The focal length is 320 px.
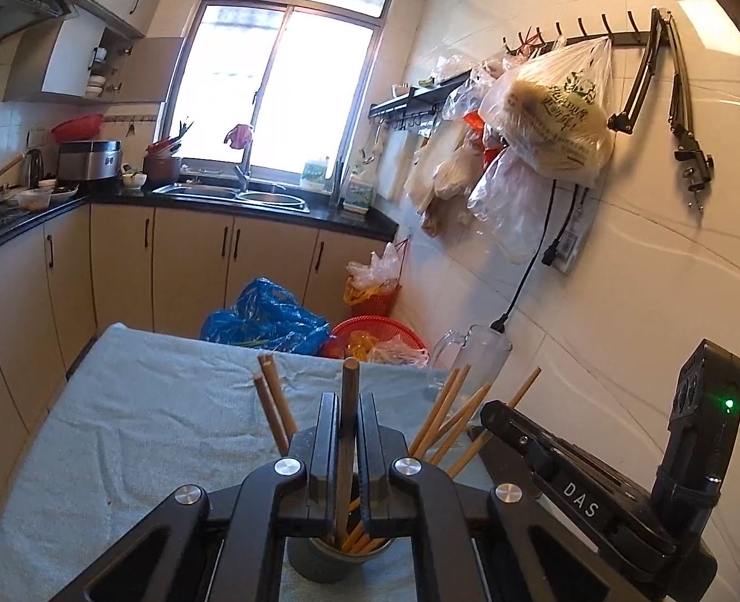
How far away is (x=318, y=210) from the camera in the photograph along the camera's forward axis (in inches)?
59.69

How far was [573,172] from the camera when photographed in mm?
485

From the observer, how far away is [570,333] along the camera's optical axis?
0.553 metres

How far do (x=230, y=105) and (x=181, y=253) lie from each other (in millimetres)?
1004

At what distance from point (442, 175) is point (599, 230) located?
0.510m

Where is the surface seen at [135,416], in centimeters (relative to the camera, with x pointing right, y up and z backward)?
(-29.6, -14.4, -31.1)

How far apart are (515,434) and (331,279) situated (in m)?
1.347

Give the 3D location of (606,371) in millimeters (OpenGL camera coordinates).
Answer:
(427, -117, -457)

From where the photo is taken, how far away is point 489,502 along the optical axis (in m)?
0.066

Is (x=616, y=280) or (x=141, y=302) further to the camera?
(x=141, y=302)

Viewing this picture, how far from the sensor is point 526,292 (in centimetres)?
68.7

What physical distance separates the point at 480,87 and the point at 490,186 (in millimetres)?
293

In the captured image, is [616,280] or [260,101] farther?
[260,101]

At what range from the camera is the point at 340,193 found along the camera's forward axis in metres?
1.756

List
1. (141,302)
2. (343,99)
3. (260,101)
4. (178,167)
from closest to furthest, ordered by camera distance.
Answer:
(141,302), (178,167), (260,101), (343,99)

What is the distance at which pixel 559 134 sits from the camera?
1.448ft

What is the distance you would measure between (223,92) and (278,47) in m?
0.425

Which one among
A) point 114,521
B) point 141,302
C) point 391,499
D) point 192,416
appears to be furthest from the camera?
point 141,302

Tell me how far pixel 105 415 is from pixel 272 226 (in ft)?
3.675

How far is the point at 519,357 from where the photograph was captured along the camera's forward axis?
67.4cm

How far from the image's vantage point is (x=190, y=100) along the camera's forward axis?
1442mm

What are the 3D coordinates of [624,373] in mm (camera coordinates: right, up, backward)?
(441, -115, -420)
